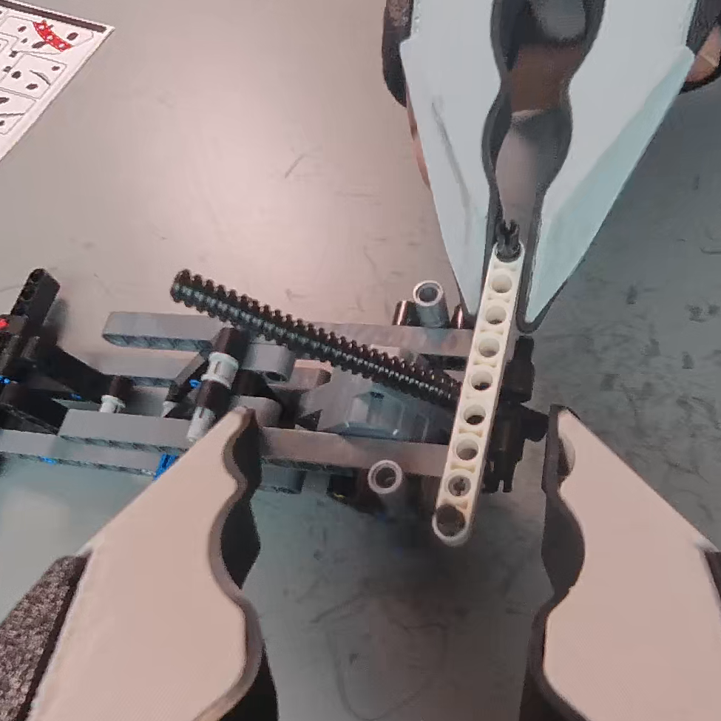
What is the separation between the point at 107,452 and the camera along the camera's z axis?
0.190 meters

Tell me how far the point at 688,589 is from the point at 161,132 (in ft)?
0.934

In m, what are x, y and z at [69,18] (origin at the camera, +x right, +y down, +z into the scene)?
(-0.141, -0.160, 0.349)

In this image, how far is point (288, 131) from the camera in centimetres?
28.3

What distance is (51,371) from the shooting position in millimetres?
200

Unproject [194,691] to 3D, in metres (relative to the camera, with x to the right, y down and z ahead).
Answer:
(-0.020, 0.039, 0.066)

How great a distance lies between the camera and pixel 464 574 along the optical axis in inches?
6.61

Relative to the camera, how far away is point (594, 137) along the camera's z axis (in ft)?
0.453

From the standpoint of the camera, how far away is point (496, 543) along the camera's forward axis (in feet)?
0.562

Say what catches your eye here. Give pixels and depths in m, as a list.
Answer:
- white holed beam (478, 389): 0.134 m
- black ribbed rod (318, 335): 0.138 m

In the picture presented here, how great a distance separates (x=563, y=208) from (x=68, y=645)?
4.95 inches

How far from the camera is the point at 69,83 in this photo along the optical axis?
0.323 meters

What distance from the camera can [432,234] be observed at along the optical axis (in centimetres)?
24.1
